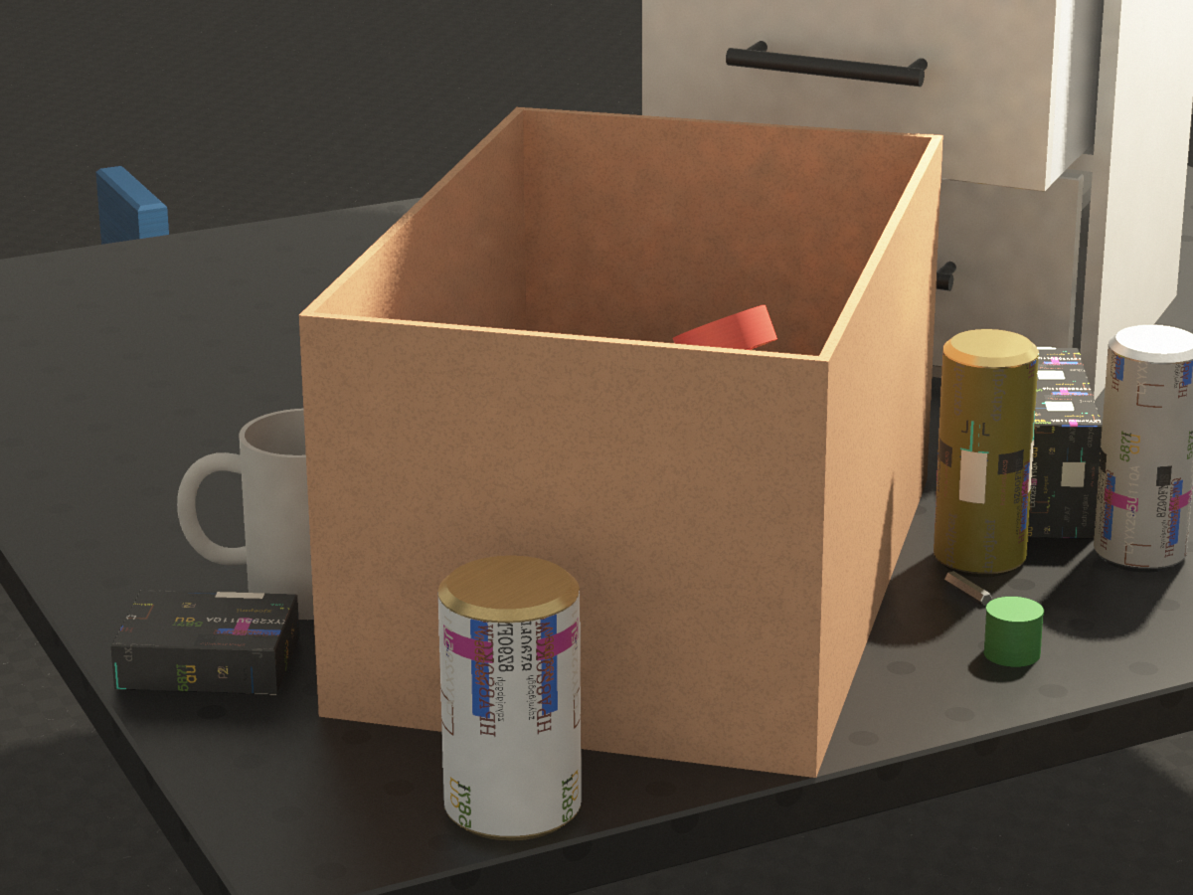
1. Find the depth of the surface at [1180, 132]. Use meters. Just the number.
1.92
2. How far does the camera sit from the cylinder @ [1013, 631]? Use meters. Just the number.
1.45
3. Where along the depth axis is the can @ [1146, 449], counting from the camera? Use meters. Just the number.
1.53
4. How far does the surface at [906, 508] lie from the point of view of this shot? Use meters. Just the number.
1.60
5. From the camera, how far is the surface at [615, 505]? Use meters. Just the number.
1.32
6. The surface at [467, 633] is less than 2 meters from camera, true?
Yes
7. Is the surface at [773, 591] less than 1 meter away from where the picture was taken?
No
